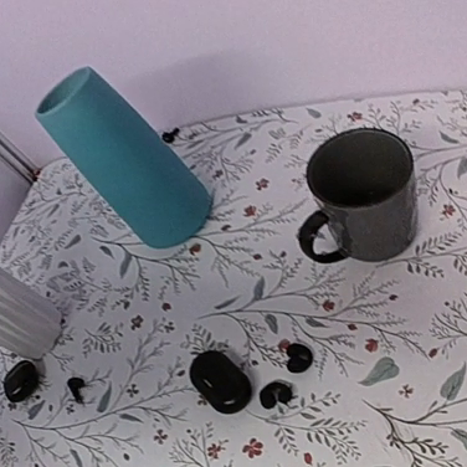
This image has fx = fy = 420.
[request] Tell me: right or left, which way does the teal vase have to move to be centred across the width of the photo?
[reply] Right.
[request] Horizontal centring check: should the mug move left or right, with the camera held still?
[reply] Left.
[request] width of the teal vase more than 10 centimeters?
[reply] No.
